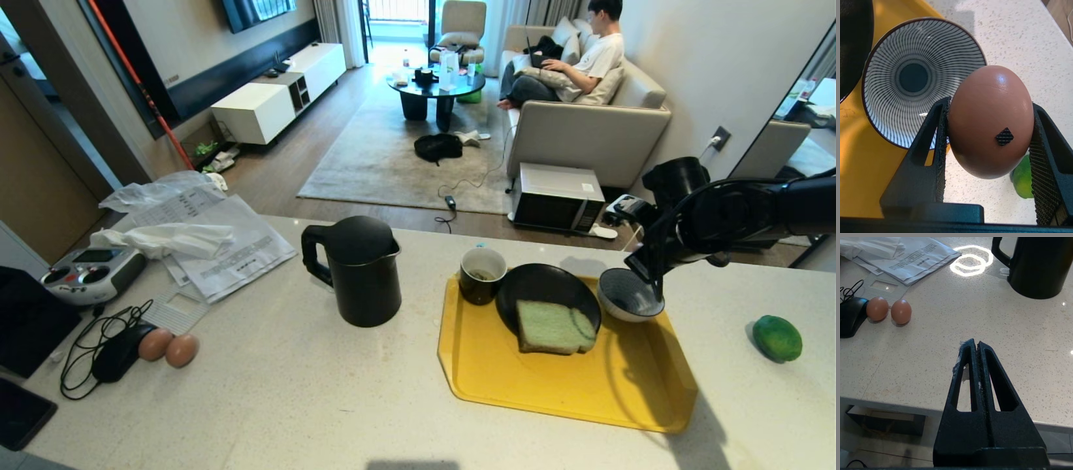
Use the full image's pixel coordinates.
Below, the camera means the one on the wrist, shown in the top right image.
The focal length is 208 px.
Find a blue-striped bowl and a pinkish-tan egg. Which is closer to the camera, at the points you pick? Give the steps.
Blue-striped bowl: pixel (915, 74), depth ~ 21.3 cm
Pinkish-tan egg: pixel (990, 120), depth ~ 9.2 cm
Depths: 9.2 < 21.3
Closer to the camera: pinkish-tan egg
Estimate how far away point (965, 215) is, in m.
0.062
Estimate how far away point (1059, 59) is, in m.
0.347
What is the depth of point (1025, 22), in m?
0.282
